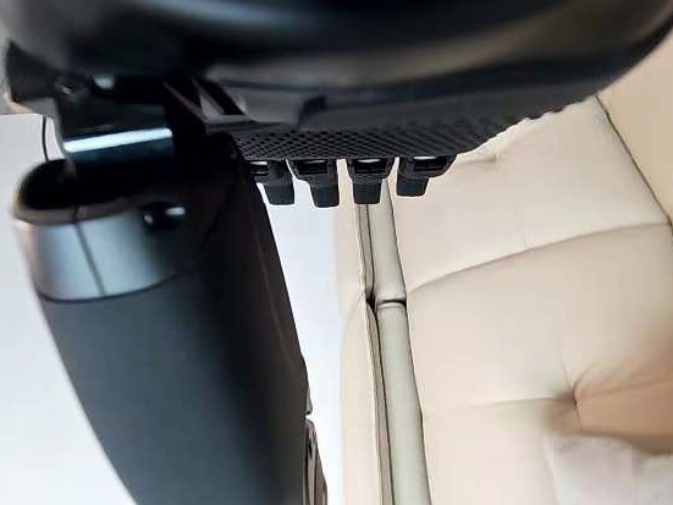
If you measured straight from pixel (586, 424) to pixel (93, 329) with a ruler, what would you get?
Around 61 centimeters.
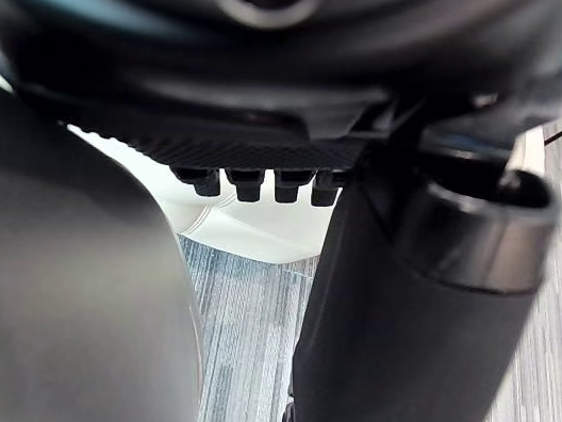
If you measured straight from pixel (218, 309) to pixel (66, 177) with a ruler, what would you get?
Around 59 centimeters.
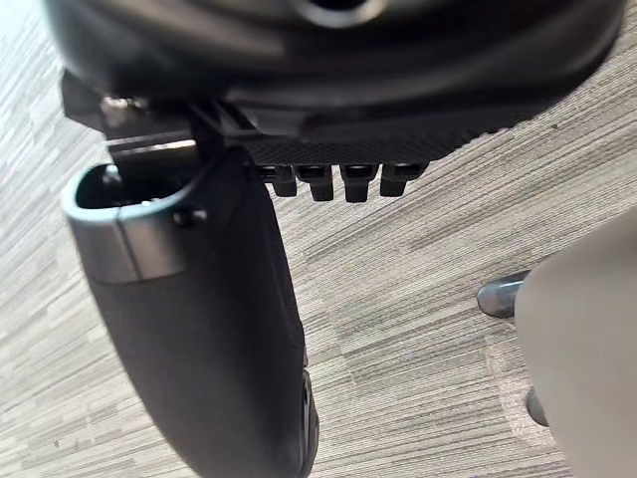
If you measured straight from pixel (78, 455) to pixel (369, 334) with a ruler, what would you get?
Around 118 centimeters.
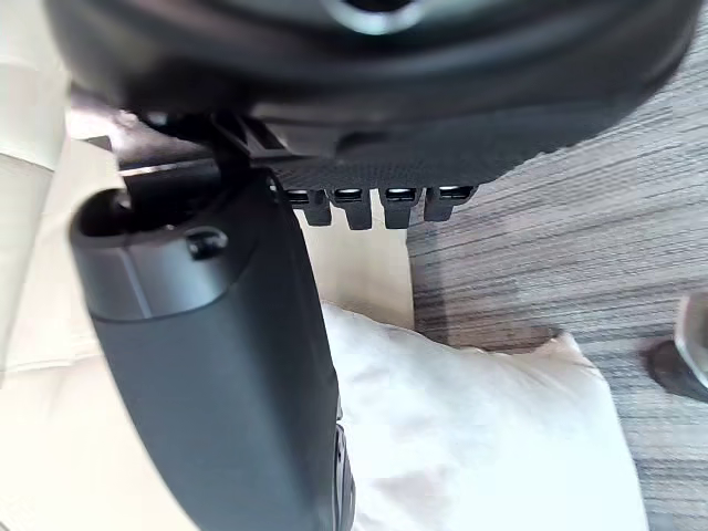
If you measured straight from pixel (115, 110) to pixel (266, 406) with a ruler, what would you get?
Around 5 centimeters.
